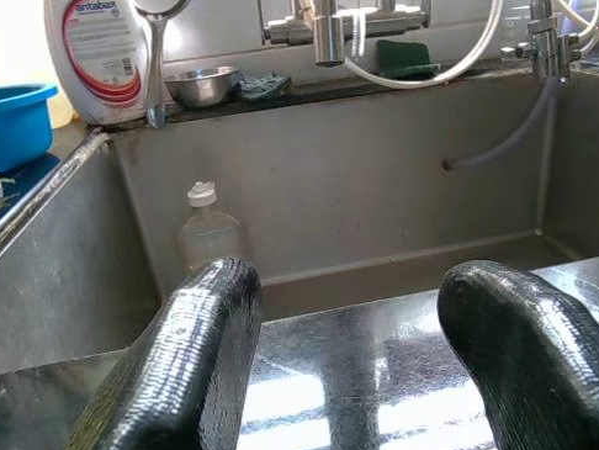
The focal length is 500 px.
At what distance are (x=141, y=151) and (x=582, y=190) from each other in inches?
20.14

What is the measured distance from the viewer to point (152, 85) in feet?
1.76

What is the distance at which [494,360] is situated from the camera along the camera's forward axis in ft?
0.27

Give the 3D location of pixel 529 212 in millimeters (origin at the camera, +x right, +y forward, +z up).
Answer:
(314, 656, 17)

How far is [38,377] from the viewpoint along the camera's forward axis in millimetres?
165

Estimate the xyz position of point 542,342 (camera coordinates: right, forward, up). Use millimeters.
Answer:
(34, 65, -16)

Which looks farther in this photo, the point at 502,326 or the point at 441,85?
the point at 441,85

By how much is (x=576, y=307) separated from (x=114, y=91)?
53.2cm

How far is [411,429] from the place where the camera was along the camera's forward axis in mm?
120

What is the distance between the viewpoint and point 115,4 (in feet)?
1.66

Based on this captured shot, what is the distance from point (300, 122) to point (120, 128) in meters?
0.20

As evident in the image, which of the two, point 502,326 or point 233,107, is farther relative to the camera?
point 233,107

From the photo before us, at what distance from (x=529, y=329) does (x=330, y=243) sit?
566mm

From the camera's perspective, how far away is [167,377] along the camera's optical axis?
2.35 inches

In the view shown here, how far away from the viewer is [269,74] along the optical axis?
58.3 cm

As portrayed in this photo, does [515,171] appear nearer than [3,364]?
No

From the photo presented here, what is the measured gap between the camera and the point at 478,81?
58.3 cm
